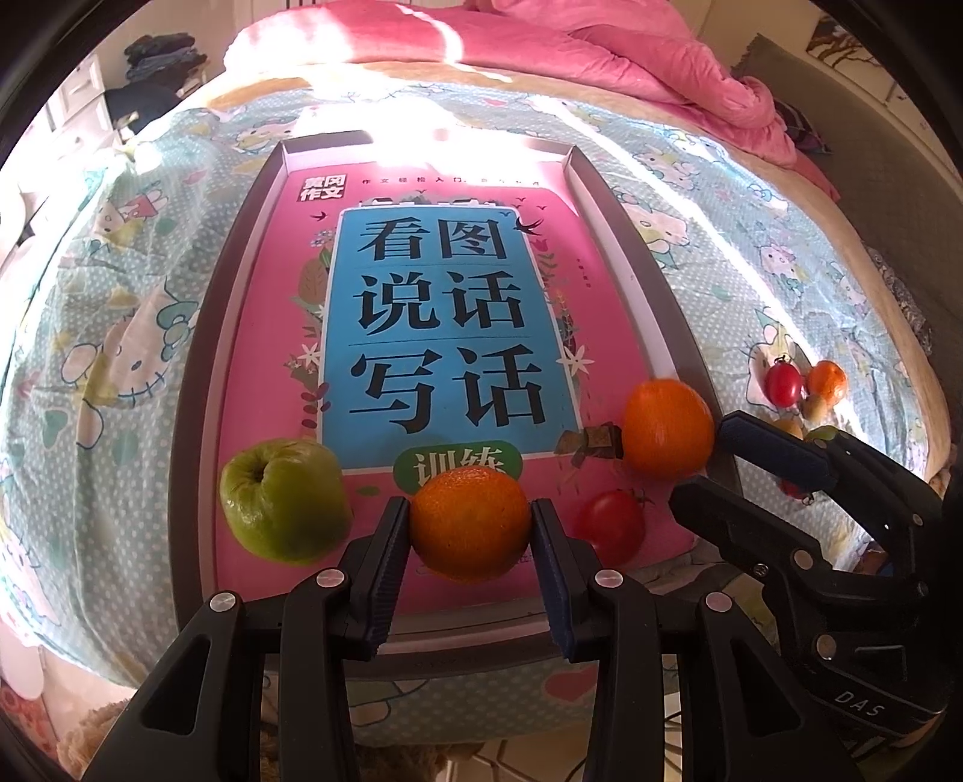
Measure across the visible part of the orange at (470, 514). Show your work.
Actual span ≈ 3.6 cm
Endpoints: (470, 465), (470, 583)
Span in the image = 583 - 465 = 118 px
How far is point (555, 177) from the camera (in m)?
0.236
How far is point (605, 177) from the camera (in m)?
0.279
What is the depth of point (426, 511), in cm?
10.5
